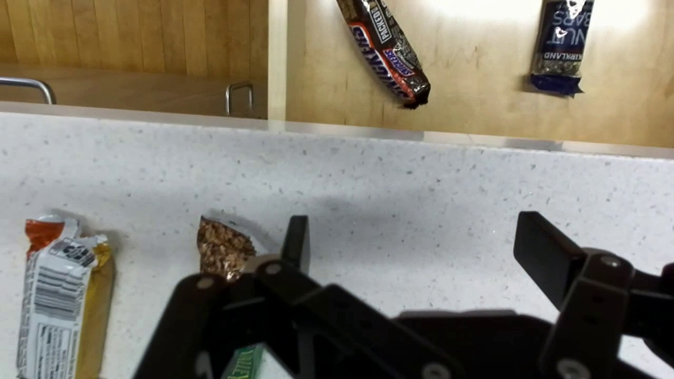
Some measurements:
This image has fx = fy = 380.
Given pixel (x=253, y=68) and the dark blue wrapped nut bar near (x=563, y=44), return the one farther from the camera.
pixel (x=253, y=68)
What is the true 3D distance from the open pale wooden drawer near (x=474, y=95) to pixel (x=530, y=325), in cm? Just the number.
29
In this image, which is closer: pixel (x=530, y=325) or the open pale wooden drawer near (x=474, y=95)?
pixel (x=530, y=325)
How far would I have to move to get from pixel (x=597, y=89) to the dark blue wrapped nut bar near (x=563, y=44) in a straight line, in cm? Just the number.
6
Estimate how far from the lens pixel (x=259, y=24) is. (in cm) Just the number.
99
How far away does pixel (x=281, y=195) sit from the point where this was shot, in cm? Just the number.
22
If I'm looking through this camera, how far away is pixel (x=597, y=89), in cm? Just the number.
34
